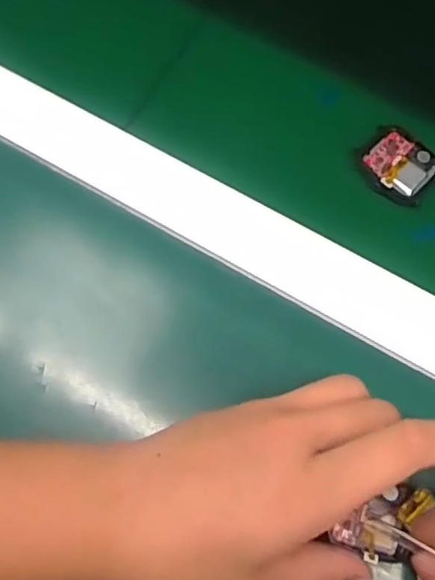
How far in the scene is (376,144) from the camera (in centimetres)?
34.5

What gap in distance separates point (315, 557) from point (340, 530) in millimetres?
23

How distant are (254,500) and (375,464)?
0.05 metres

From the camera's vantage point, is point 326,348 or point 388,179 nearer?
point 388,179

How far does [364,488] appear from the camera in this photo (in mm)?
219

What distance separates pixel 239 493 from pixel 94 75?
18.25 inches

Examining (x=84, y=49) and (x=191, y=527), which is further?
(x=84, y=49)

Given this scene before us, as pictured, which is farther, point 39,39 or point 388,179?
point 39,39

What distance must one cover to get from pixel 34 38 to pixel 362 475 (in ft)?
1.53

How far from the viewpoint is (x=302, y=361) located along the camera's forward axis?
1.05 meters

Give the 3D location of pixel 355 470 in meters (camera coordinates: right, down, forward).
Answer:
(0.051, 0.067, 0.220)

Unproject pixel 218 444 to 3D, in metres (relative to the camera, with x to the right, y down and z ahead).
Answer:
(0.001, 0.063, 0.241)

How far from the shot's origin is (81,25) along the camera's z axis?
0.54 m

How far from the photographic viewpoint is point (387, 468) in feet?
0.72

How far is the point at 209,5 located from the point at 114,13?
4.90 inches

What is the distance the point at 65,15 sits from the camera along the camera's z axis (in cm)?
52.2

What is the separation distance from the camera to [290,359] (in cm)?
106.3

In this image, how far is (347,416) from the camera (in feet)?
0.80

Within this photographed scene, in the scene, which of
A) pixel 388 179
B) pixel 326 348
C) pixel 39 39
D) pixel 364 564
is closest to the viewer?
pixel 364 564

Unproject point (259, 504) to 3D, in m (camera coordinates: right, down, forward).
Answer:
(0.016, 0.081, 0.223)

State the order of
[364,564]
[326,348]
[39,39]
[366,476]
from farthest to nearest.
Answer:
[326,348] > [39,39] > [364,564] > [366,476]

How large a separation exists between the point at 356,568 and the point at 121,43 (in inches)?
19.57

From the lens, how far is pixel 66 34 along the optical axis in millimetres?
532
